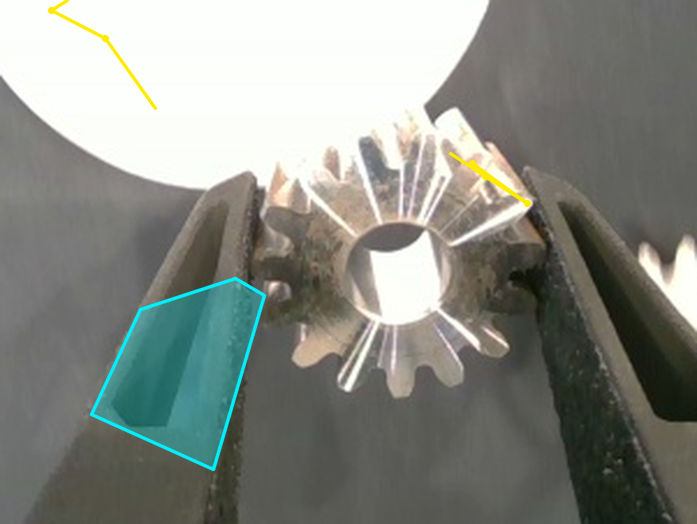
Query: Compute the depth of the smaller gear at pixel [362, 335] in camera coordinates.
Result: 0.112 m
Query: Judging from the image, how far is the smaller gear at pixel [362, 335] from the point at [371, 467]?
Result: 0.126 m
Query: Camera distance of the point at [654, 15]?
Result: 0.190 m
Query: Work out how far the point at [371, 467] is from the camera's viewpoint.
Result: 0.227 m
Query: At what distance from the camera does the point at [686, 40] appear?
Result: 0.192 m
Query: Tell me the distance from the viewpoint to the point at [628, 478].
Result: 0.078 m
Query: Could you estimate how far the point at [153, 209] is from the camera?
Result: 0.202 m
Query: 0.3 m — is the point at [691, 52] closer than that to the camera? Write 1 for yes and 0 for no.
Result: 1
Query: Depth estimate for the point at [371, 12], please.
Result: 0.184 m
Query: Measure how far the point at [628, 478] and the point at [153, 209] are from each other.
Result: 0.153 m
